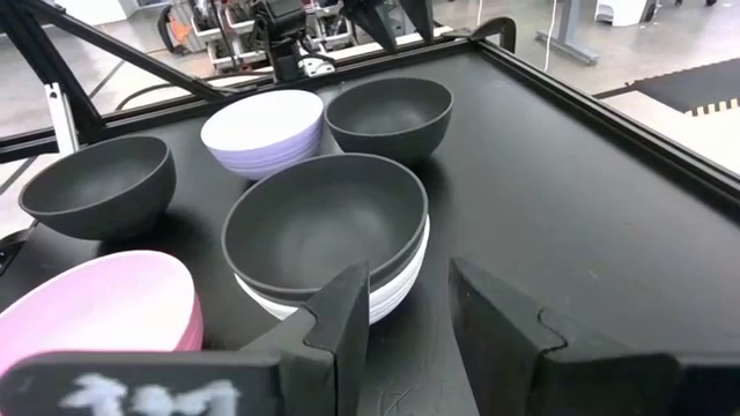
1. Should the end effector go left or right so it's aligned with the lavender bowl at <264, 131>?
Left
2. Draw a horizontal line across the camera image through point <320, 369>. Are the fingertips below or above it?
Above
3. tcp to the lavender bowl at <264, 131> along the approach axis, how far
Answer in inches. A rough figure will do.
Approximately 16 in
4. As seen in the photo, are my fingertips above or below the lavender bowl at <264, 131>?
Below
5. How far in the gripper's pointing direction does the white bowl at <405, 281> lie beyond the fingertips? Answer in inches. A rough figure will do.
Approximately 5 in
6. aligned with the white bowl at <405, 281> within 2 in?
No
